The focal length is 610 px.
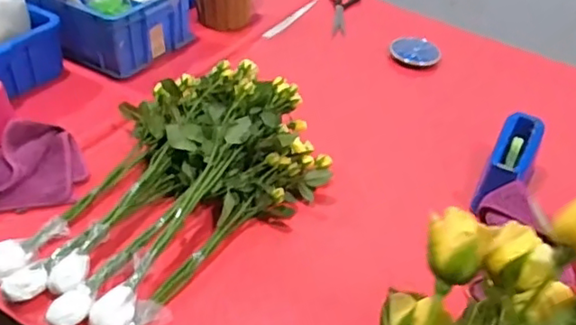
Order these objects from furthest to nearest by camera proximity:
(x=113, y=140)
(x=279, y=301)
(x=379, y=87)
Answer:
(x=379, y=87)
(x=113, y=140)
(x=279, y=301)

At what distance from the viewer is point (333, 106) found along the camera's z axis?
54.29 inches

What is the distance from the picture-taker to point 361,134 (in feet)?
4.338

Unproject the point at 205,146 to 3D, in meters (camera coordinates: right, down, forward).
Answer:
(-0.137, -0.026, 1.019)

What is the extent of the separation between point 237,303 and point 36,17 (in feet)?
2.609

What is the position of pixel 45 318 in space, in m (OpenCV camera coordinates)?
(-0.322, 0.207, 0.823)

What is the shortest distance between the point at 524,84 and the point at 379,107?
334 mm

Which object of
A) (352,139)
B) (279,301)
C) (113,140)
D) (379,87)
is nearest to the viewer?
(279,301)

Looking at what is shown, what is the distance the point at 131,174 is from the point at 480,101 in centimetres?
78.7

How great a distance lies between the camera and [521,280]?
231 mm

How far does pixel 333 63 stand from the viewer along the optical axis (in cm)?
149.8

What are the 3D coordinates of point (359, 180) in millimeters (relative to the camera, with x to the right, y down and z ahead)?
(140, 35, 1187)

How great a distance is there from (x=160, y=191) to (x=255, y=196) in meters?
0.161

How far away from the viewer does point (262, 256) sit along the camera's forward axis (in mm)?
933

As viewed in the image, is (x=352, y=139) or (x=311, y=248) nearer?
(x=311, y=248)

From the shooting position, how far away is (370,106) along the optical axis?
1.391m

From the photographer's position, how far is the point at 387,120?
135.3 centimetres

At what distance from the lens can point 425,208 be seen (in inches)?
42.24

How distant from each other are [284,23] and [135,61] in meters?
0.464

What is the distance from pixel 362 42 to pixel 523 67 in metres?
0.405

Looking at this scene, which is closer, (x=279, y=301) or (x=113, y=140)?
(x=279, y=301)

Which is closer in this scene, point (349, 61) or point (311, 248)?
point (311, 248)

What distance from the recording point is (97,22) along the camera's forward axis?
128.3 centimetres
